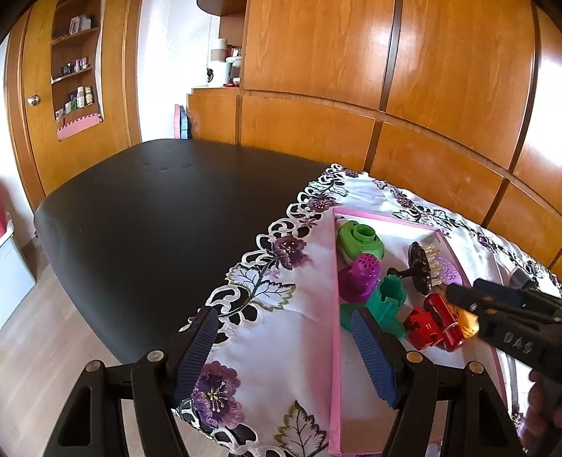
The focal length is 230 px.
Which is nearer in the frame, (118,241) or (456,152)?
(118,241)

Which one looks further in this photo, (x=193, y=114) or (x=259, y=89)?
(x=193, y=114)

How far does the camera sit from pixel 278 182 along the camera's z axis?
45.1cm

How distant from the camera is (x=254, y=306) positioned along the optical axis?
0.22 meters

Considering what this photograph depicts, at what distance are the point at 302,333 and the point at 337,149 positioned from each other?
1.622 feet

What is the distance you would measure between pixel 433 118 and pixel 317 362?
1.820ft

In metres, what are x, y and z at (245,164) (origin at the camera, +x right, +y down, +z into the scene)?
(-0.082, -0.152, 0.527)

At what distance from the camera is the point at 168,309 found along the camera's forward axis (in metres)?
0.21

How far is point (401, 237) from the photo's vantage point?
1.088ft

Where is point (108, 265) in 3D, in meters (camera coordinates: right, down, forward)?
(-0.239, 0.045, 0.252)

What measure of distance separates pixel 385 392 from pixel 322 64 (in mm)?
610

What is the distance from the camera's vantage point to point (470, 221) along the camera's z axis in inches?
17.24

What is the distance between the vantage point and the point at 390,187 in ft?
1.58

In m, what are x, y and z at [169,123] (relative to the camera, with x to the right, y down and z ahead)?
(-0.773, -0.746, 1.362)

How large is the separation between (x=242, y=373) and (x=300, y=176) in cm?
39.8

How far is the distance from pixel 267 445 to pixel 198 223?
0.973ft

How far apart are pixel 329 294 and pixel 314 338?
2.30 inches

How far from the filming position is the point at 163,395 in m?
0.05

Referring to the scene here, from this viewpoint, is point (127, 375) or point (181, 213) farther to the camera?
point (181, 213)

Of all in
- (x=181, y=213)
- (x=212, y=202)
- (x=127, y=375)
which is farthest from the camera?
(x=212, y=202)

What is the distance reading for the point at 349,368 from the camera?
170 mm

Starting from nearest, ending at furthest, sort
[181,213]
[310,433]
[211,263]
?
[310,433]
[211,263]
[181,213]
